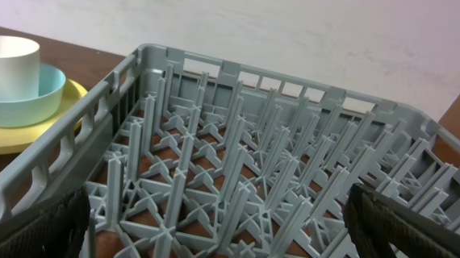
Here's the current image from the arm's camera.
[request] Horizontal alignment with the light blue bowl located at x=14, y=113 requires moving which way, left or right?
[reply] Left.
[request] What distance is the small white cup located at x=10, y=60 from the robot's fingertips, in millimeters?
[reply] It measures 326 millimeters.
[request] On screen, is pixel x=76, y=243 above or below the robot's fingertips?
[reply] In the photo, pixel x=76, y=243 is below the robot's fingertips.
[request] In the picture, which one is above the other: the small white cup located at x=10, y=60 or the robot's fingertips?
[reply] The small white cup located at x=10, y=60 appears above the robot's fingertips in the picture.
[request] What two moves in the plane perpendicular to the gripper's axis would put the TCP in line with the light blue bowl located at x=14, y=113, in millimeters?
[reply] Move the gripper 235 millimeters left and 57 millimeters down.
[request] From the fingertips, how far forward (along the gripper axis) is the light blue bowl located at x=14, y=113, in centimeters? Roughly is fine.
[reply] Roughly 20 centimeters.
